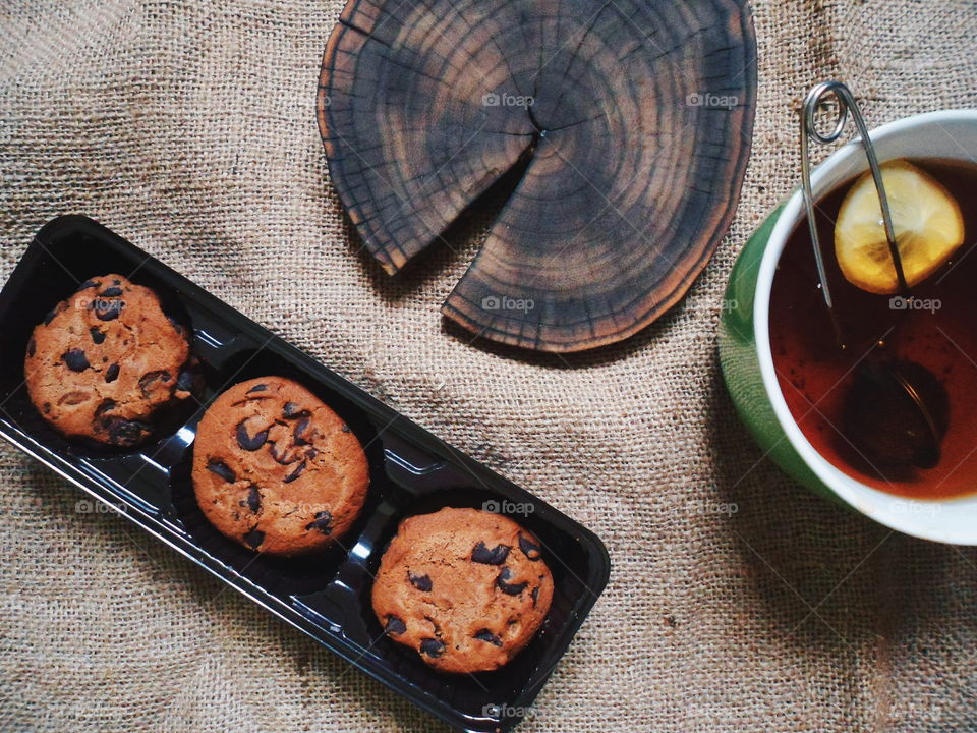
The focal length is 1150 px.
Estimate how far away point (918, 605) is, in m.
0.421
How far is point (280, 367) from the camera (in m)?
0.409
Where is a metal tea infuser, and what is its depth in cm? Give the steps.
Position in the image: (880, 381)
Edges: (819, 85), (908, 463)
Apparent size = √((908 - 819)² + (463 - 85)²) = 388 px
Physical size ≈ 12.2 cm
Depth = focal length × physical size / apparent size = 1150 × 12.2 / 388 = 36.2 cm
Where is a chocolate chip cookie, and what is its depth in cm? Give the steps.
Position in the image: (462, 588)
Edges: (375, 582), (552, 597)
Apparent size = √((552 - 375)² + (597 - 582)²) = 178 px
Physical size ≈ 6.1 cm
Depth = focal length × physical size / apparent size = 1150 × 6.1 / 178 = 39.4 cm
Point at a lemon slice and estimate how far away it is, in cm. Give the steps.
Position in the image: (910, 226)
Edges: (842, 270), (946, 190)
Apparent size = √((946 - 842)² + (270 - 190)²) = 131 px
Physical size ≈ 3.9 cm
Depth = focal length × physical size / apparent size = 1150 × 3.9 / 131 = 34.2 cm
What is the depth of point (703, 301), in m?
0.423
